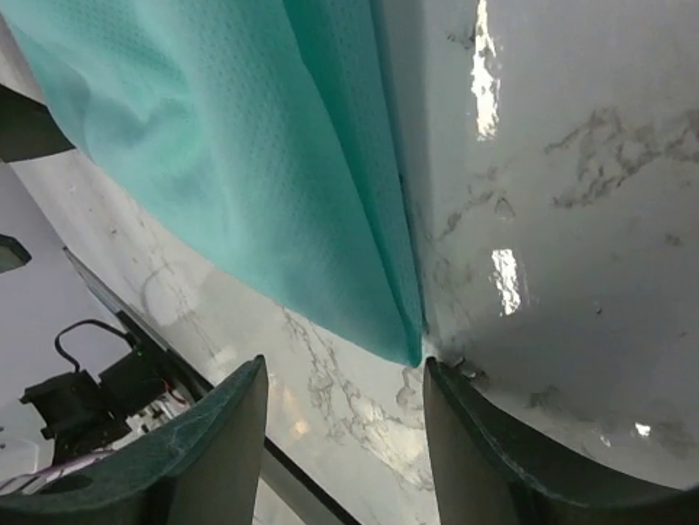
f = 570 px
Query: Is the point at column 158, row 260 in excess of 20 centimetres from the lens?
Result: Yes.
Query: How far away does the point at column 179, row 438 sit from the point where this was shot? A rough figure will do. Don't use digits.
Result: Nine centimetres.
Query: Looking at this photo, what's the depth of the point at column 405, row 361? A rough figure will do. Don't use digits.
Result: Fifteen centimetres.
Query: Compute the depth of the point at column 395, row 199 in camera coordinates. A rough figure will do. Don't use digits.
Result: Twelve centimetres.
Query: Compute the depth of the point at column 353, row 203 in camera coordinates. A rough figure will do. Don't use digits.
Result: Eleven centimetres.
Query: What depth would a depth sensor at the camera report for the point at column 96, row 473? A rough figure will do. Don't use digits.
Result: Eight centimetres.
